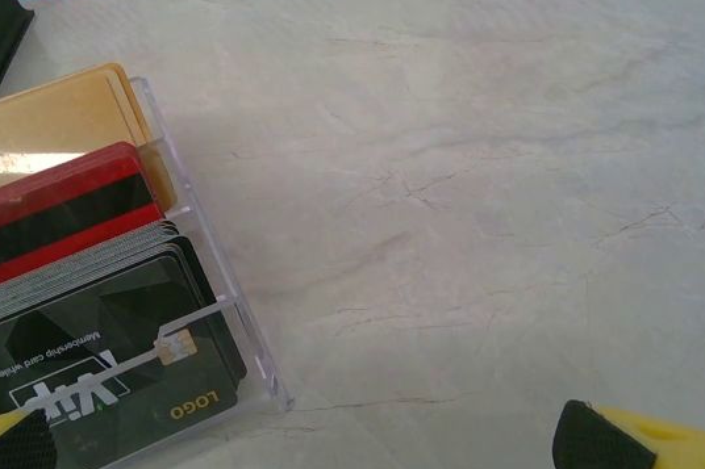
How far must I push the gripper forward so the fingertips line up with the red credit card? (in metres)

0.077 meters.

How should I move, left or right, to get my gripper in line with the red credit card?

Left.

